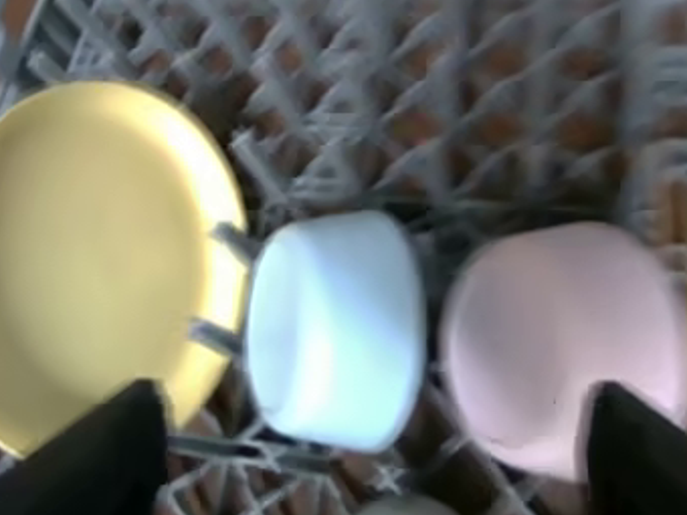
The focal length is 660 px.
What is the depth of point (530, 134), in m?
0.41
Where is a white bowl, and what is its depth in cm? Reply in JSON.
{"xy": [564, 342], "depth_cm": 25.1}
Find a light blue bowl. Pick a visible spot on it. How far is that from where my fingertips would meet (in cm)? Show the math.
Where the fingertips would meet: at (360, 418), depth ~ 9.5 cm
Light blue bowl: at (336, 324), depth ~ 27.6 cm
Ahead = object depth - fingertip depth = 27.6 - 9.5 = 18.1 cm
Right of the fingertips ~ -1.2 cm
Down from the fingertips ~ 2.4 cm
Total distance = sqrt(ahead**2 + right**2 + down**2) = sqrt(18.1**2 + (-1.2)**2 + 2.4**2) = 18.3 cm
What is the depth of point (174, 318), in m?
0.36
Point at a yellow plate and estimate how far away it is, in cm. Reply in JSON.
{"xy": [71, 259], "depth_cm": 32.1}
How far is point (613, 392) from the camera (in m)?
0.09
